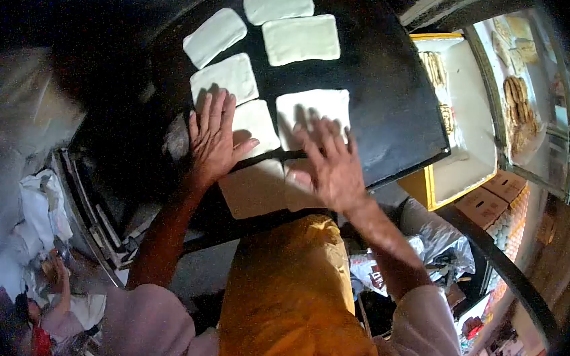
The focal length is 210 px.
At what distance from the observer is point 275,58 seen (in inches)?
14.66

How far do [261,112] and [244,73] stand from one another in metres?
0.093

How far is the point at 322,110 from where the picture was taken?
390 millimetres

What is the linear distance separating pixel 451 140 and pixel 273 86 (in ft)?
2.944

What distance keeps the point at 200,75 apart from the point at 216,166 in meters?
0.223

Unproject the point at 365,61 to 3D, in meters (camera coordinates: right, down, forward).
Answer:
(0.176, -0.254, 0.372)

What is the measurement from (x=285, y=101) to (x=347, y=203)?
230 mm

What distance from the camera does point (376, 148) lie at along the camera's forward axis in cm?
40.7

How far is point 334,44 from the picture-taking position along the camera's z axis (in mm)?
365

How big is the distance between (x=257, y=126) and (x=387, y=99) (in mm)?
286

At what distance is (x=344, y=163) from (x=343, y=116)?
107 mm

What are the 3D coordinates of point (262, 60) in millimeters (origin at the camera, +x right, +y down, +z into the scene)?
(-46, -246, 380)

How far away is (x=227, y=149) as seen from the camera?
0.377 m

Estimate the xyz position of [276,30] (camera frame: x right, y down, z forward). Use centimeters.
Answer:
(-1.7, -31.4, 35.6)

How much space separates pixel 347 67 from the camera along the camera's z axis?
0.377 metres

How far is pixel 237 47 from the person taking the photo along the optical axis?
37.9 centimetres

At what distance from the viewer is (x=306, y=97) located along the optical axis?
1.285 feet

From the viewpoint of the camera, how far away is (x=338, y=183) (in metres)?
0.339
